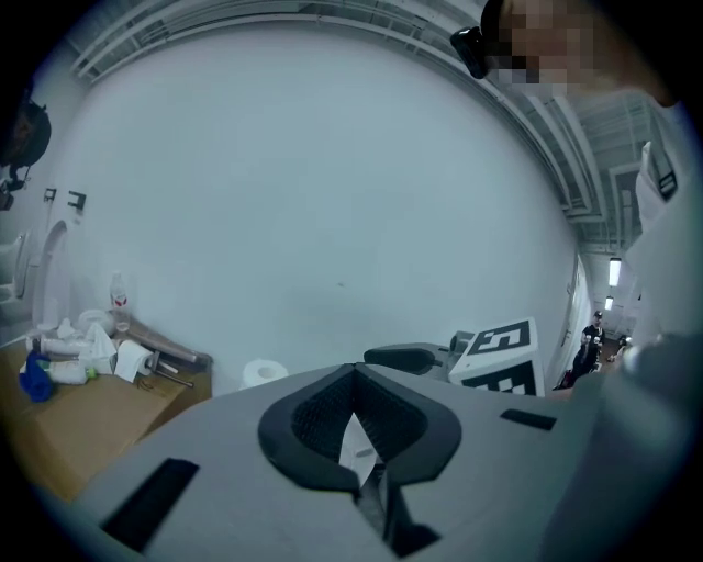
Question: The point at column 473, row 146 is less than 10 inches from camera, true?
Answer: no

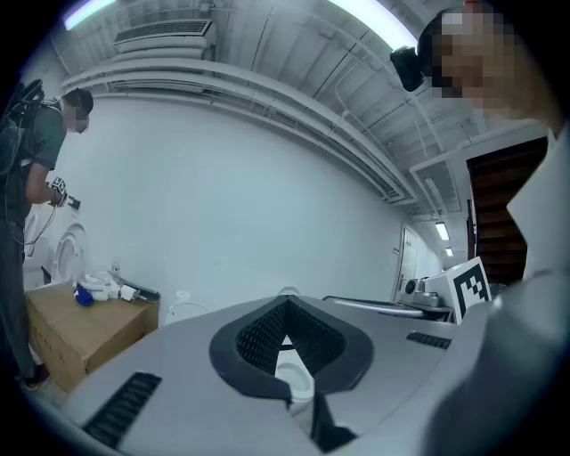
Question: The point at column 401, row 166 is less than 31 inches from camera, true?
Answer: no

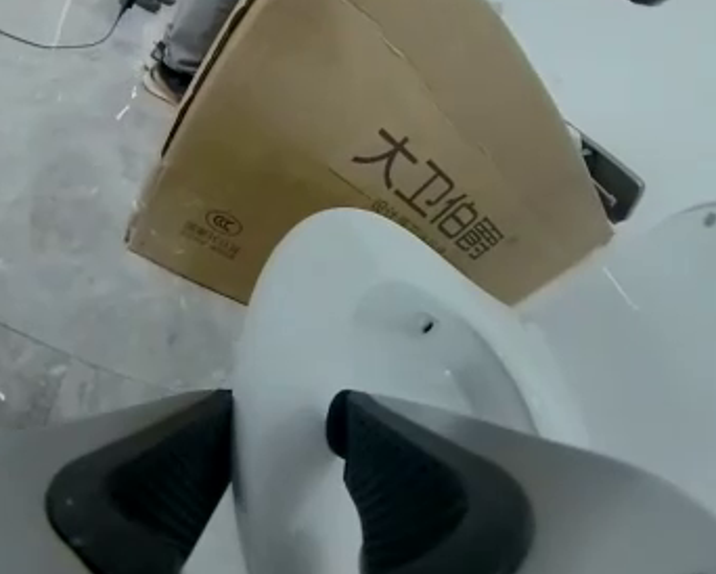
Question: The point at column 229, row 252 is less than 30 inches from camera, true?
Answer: yes

